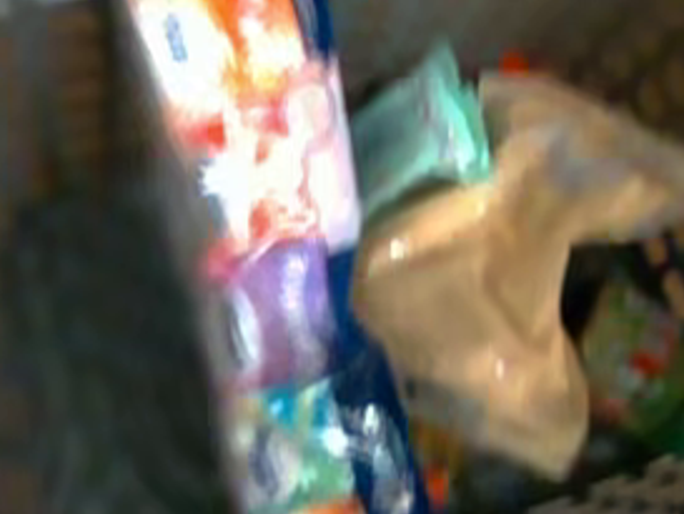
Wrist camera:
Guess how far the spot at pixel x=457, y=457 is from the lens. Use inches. 15.7 in
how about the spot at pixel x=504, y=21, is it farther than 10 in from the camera Yes
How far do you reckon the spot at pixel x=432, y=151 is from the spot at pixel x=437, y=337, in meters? 0.089 m
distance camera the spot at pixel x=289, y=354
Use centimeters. 31.6 cm
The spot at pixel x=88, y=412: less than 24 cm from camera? No
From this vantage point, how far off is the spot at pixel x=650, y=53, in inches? 17.6 in
